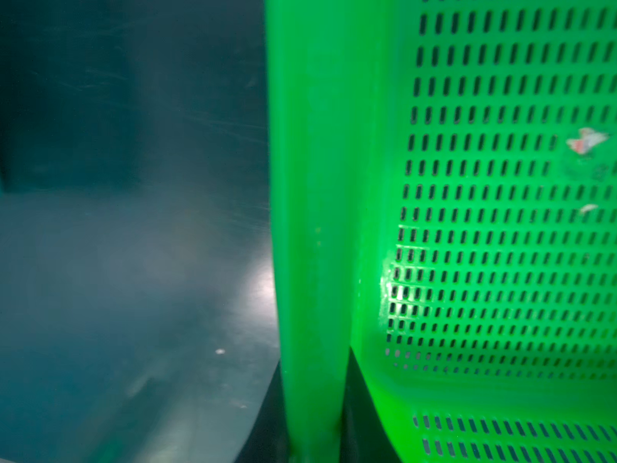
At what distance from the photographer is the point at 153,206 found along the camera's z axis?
0.192m

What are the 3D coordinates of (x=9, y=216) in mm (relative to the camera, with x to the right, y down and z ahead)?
(-254, -12, 220)

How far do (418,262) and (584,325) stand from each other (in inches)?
4.59

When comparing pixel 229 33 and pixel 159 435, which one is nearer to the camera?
pixel 229 33

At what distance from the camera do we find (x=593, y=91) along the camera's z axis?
0.129 m

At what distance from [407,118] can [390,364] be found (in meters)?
0.157

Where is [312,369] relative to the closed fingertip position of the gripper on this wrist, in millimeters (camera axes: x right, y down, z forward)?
(2, -14, -32)

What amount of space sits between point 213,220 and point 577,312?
25.3cm

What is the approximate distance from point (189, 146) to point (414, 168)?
0.143m

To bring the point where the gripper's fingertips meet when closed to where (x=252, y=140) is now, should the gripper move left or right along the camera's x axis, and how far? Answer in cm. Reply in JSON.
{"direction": "left", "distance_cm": 3.4}

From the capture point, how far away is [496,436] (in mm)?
176

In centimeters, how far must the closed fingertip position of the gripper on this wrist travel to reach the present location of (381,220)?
9.3

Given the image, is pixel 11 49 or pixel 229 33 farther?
pixel 11 49

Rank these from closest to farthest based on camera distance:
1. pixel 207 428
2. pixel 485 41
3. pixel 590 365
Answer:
pixel 485 41
pixel 590 365
pixel 207 428

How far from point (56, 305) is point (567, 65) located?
16.35 inches

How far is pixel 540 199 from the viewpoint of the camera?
0.485ft

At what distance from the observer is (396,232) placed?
0.527 ft

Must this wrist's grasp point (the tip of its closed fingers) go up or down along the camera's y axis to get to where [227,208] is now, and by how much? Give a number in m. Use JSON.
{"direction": "up", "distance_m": 0.061}

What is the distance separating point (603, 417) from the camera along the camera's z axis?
183 millimetres

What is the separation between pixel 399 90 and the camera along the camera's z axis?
136mm

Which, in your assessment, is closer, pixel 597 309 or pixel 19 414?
pixel 597 309

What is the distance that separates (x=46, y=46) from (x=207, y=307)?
0.199 meters

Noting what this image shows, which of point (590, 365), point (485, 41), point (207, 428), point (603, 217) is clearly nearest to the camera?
point (485, 41)

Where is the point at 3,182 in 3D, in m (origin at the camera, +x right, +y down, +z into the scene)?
(-0.246, -0.037, 0.208)

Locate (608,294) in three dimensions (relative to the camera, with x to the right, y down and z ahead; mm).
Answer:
(191, 38, 167)

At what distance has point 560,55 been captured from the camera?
0.125 m

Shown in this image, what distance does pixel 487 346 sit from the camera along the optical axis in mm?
183
